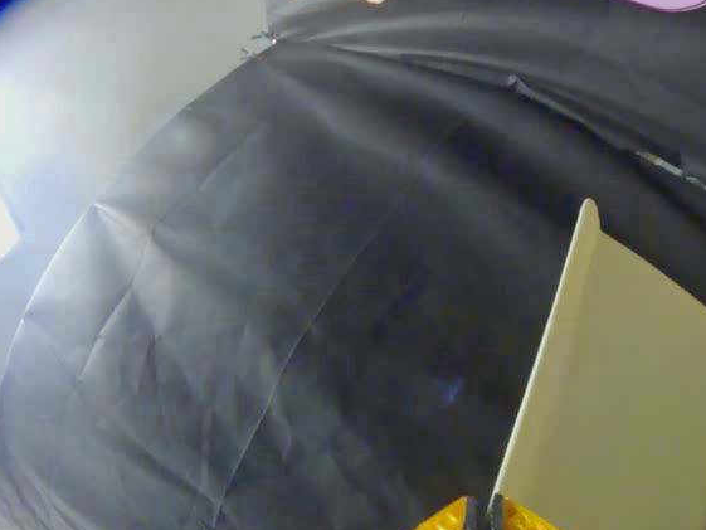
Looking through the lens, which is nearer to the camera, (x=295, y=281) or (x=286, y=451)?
(x=286, y=451)

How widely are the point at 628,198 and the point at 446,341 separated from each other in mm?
455

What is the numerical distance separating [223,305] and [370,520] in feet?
1.502

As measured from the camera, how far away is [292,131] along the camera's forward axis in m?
0.836

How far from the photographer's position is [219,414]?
24.12 inches

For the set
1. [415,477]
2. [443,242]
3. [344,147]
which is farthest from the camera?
[344,147]

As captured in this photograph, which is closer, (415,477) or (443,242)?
(415,477)

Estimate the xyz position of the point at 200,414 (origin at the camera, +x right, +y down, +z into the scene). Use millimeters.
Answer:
(-272, 261, 621)

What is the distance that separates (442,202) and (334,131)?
0.984 ft

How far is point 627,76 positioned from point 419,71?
0.445m

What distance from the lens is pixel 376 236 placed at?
677mm

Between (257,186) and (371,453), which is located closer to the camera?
(371,453)

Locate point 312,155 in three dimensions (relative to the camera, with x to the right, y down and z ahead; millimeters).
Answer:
(-90, -245, 789)

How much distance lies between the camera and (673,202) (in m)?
0.616

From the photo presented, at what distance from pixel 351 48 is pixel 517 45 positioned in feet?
1.393

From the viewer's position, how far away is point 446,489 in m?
0.485

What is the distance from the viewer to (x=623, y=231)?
608 millimetres

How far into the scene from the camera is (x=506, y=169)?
0.699 meters

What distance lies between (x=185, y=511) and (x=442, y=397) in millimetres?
515

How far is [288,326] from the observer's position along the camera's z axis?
64.3 centimetres

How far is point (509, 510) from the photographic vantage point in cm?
10.2

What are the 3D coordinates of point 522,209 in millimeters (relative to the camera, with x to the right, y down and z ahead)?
(273, -113, 642)

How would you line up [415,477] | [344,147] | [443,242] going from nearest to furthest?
[415,477] → [443,242] → [344,147]
